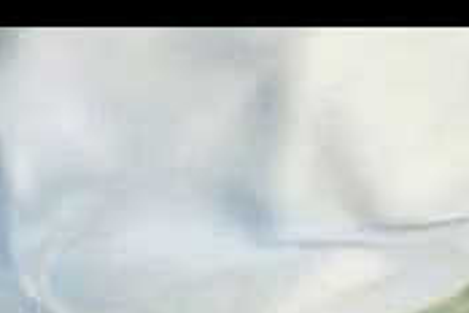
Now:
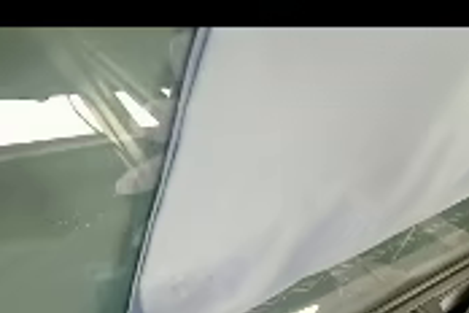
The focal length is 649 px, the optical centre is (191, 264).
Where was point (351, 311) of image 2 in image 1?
out of view
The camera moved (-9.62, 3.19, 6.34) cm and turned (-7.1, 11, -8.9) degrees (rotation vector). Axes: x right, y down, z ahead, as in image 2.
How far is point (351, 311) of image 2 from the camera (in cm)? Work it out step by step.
In image 1: out of view, so can't triangulate
Depth ≈ 43.8 cm
